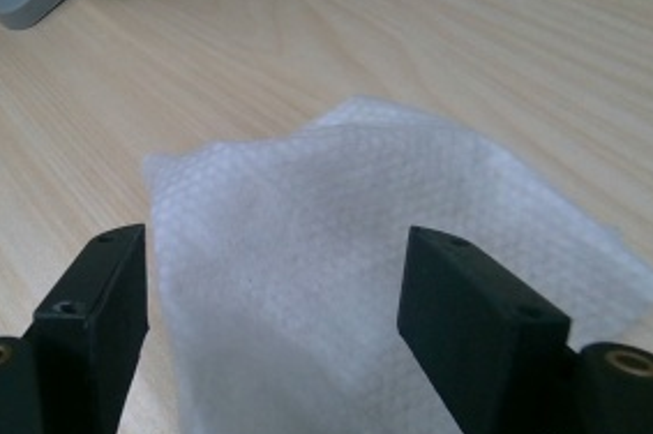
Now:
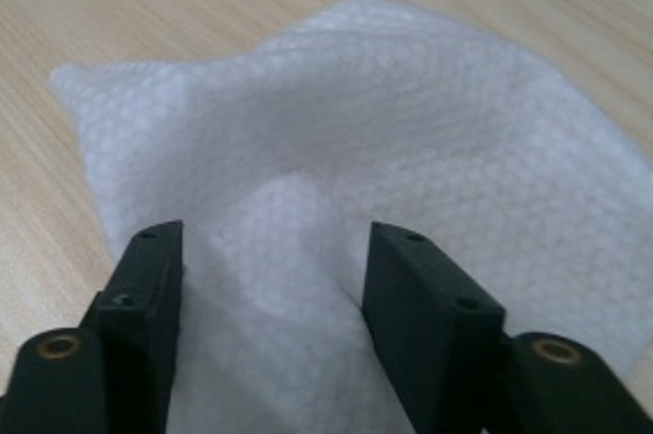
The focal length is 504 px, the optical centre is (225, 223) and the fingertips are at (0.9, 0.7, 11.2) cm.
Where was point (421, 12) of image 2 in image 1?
[402, 109]
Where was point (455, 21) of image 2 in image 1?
[429, 115]
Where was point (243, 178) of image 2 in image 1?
[276, 236]
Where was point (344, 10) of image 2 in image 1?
[345, 110]
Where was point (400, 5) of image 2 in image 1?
[387, 104]
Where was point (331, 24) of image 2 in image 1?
[335, 121]
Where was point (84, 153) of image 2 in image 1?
[154, 216]
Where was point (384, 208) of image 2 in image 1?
[393, 261]
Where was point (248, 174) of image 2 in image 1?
[279, 232]
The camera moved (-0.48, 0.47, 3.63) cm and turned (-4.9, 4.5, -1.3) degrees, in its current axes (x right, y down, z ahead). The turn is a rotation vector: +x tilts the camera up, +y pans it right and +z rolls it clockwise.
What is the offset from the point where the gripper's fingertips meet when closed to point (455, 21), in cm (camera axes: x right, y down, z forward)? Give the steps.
Match in image 1: (429, 115)
Lens distortion: small
Corrected for the turn = (429, 115) rotated by (4.9, -4.5, 1.3) degrees = (391, 77)
Disparity in x = 391 - 455 = -64 px
Pixels from centre = 391 - 225 = 166 px
Depth = (focal length · move right - pixels from centre · move ahead) / disparity = (504 · (-0.48) - 166 · 3.63) / (-64) = (-241.92 - 602.58) / (-64) = -844.5 / (-64) = 13.2 cm
Right of the camera = (x - centre x) · depth / focal length = (455 - 225) · 13.2 / 504 = 6.0 cm
Down from the camera = (y - centre y) · depth / focal length = (21 - 223) · 13.2 / 504 = -5.3 cm
Offset = (right, down, depth) - fingertips = (6.0, -5.3, 13.2) - (0.9, 0.7, 11.2) = (5.1, -6.0, 2.0) cm
Would closing now pinch that exact spot? no
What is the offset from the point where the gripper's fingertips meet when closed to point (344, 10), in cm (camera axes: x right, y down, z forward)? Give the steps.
Match in image 1: (345, 110)
Lens distortion: small
Corrected for the turn = (345, 110) rotated by (4.9, -4.5, 1.3) degrees = (309, 68)
Disparity in y = 68 - 10 = 58 px
Pixels from centre = 68 - 223 = -155 px
Depth = (focal length · move down - pixels from centre · move ahead) / disparity = (504 · 0.47 - (-155) · 3.63) / 58 = (236.88 - (-562.65)) / 58 = 799.53 / 58 = 13.8 cm
Right of the camera = (x - centre x) · depth / focal length = (344 - 225) · 13.8 / 504 = 3.3 cm
Down from the camera = (y - centre y) · depth / focal length = (10 - 223) · 13.8 / 504 = -5.8 cm
Offset = (right, down, depth) - fingertips = (3.3, -5.8, 13.8) - (0.9, 0.7, 11.2) = (2.4, -6.5, 2.6) cm
Would closing now pinch that exact spot? no
